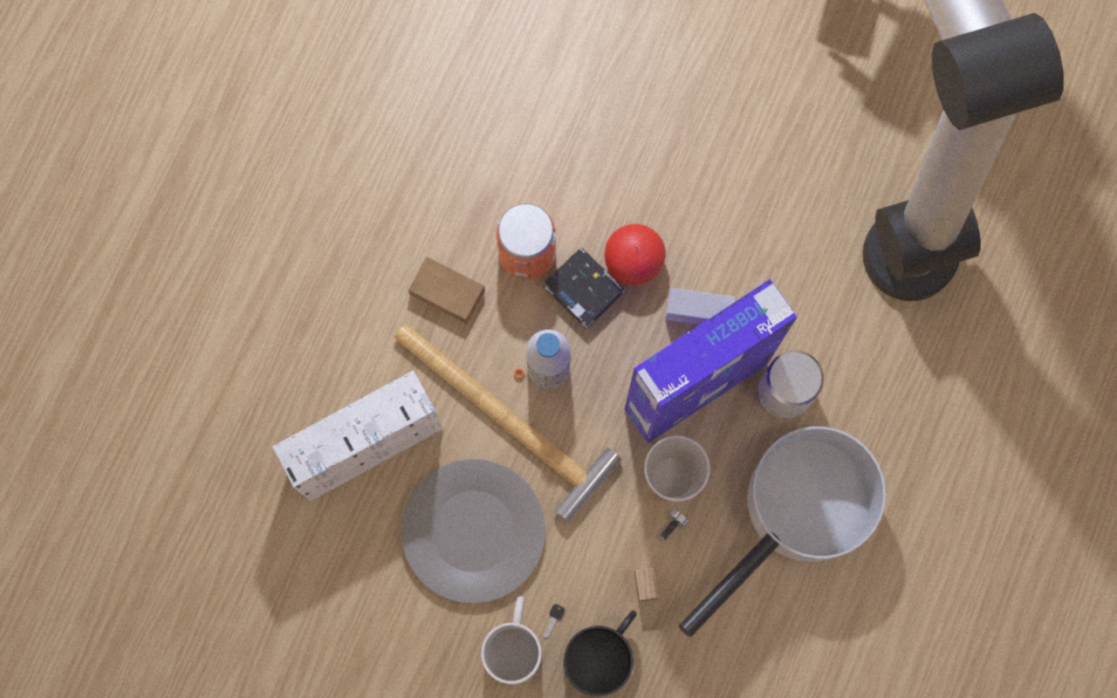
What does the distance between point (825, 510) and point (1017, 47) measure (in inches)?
30.01

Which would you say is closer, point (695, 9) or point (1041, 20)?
point (1041, 20)

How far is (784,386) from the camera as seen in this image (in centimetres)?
232.4

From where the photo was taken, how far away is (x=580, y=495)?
2381mm

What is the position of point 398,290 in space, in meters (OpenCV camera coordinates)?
(-0.218, -0.079, 2.460)

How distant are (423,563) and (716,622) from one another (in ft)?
1.29

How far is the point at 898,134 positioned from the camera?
8.213 feet

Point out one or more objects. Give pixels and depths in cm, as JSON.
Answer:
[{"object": "hammer", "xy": [517, 427], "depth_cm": 239.9}, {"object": "cup", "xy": [676, 468], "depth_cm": 241.0}]

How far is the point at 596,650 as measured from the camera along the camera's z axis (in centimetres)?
236.5

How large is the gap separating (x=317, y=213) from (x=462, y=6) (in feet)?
1.18

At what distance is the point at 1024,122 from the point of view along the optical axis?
2.51 meters

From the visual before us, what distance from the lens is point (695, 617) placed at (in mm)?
2256

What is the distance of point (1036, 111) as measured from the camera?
2.51 metres

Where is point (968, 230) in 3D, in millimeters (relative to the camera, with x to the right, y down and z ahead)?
(523, -151, 2303)

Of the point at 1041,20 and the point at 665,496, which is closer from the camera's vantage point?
the point at 1041,20

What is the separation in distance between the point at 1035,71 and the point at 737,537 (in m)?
0.80

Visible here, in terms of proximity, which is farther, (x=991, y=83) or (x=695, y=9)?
(x=695, y=9)

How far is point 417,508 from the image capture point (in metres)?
2.39
